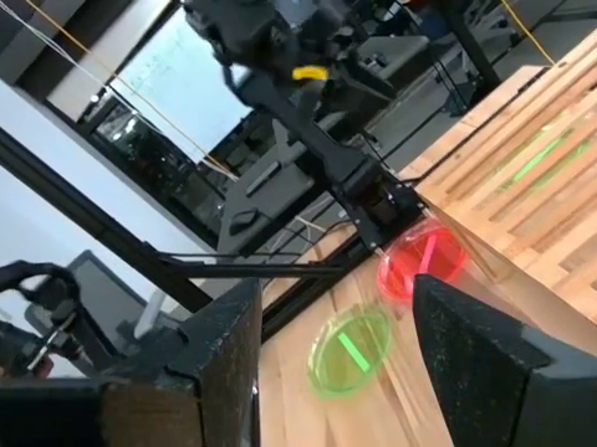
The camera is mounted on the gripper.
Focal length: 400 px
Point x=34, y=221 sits 282.3 centimetres from the camera.
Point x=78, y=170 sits 337.1 centimetres from the camera.
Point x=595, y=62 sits 38.2 centimetres from the camera.
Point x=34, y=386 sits 3.5 centimetres from the camera.
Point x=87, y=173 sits 339.8 centimetres from the camera.
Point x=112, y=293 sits 185.4 centimetres from the camera.
